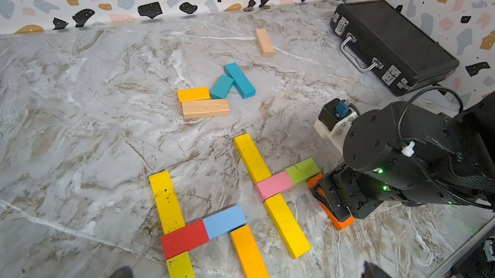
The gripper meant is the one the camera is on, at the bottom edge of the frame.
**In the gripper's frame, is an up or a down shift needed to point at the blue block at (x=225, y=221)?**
down

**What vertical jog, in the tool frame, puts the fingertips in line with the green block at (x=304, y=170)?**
down by 0.130 m

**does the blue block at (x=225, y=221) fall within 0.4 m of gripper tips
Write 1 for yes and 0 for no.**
1

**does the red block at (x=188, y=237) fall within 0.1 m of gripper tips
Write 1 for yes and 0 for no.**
0

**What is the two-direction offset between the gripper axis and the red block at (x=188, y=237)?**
left by 0.081 m, down by 0.160 m

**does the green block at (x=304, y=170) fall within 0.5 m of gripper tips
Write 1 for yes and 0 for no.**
1

